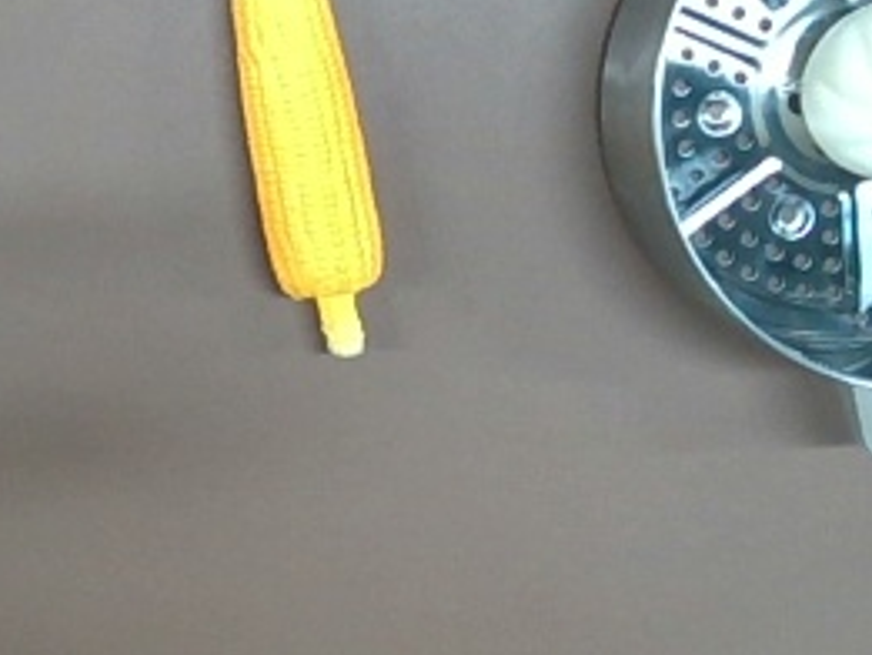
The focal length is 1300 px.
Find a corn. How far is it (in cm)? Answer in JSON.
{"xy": [309, 162], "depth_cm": 54.5}
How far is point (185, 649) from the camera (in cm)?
62.3
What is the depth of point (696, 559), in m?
0.618
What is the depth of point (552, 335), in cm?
59.9
